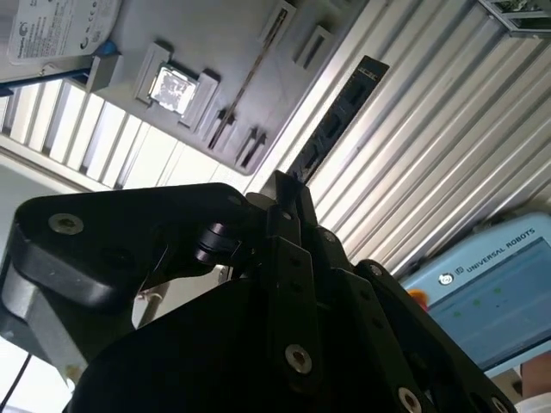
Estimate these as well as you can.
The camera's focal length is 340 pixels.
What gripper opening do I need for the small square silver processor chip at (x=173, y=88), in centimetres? 3.6 centimetres
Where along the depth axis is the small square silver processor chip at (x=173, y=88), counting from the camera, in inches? 12.0 inches
